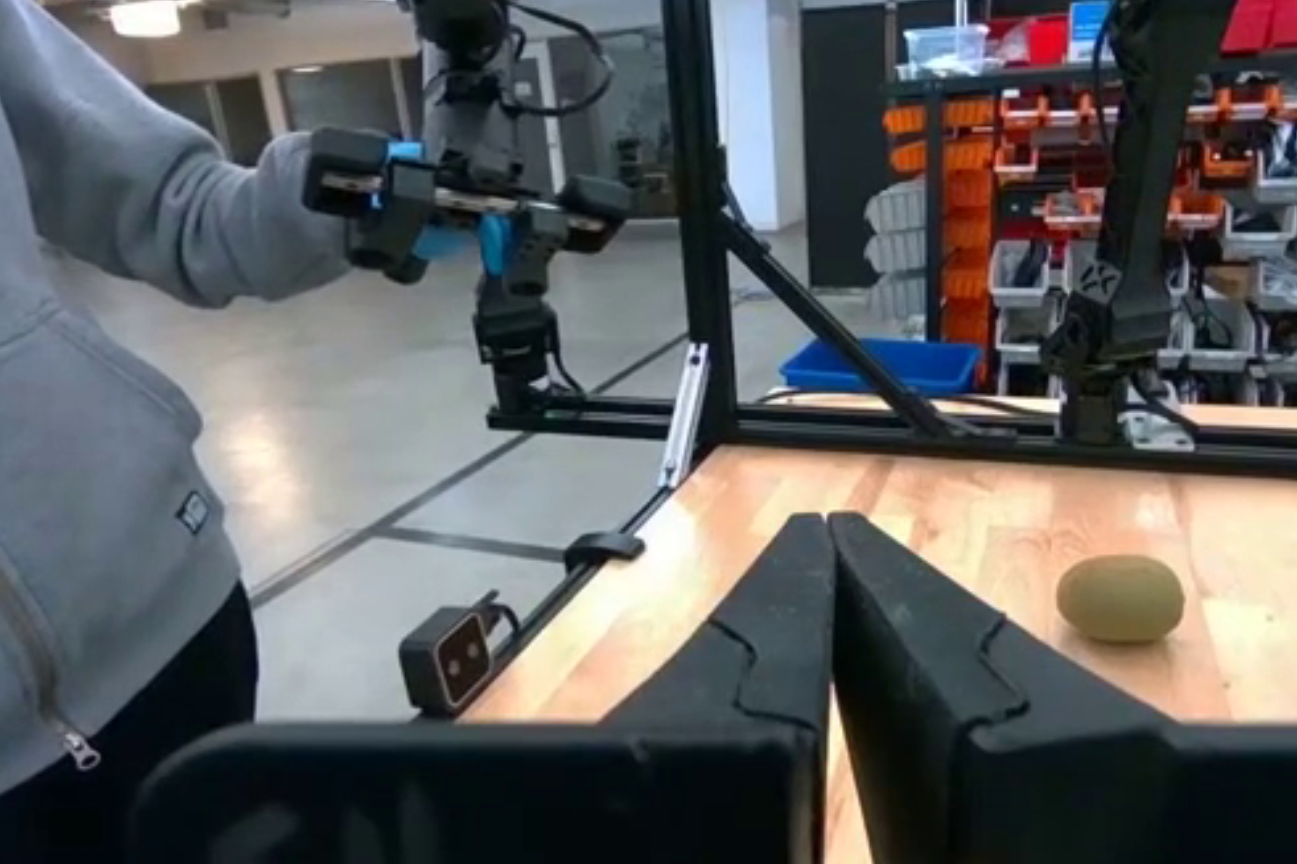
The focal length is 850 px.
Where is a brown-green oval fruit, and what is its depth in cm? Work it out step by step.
Position in the image: (1118, 590)
Endpoints: (1057, 599), (1184, 599)
Span in the image = 1184 - 1057 = 127 px
Actual span ≈ 7.2 cm
Depth = focal length · actual span / span in the image = 850 · 7.2 / 127 = 48.2 cm
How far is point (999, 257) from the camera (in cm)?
239.3
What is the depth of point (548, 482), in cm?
295.0
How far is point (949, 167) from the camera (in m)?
2.682
